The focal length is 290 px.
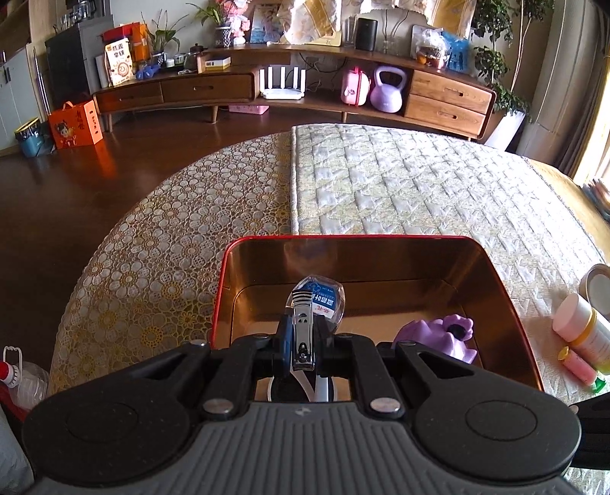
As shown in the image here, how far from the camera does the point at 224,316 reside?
154 millimetres

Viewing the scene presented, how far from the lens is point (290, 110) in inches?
66.62

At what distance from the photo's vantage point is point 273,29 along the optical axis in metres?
1.289

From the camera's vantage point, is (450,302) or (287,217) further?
(287,217)

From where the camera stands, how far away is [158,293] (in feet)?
0.718

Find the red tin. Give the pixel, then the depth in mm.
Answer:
(381, 240), 182 mm

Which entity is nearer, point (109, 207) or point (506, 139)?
point (109, 207)

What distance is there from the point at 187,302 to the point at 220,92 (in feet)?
5.037

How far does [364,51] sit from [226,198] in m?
1.553

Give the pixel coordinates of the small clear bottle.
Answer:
[322, 299]

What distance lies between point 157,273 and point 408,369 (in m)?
0.226

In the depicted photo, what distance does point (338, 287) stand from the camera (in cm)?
20.0

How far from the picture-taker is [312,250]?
0.614ft

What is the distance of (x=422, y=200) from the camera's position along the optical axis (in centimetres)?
31.6

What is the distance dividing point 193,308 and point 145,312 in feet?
0.143

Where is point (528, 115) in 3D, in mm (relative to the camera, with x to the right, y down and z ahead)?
(1442, -882, 1224)

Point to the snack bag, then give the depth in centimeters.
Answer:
(119, 60), 124.6 centimeters

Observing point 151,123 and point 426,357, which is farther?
point 151,123

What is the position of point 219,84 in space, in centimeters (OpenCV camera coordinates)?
(-45.4, -93.6, 133.5)

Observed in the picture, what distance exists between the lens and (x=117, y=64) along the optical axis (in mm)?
1249
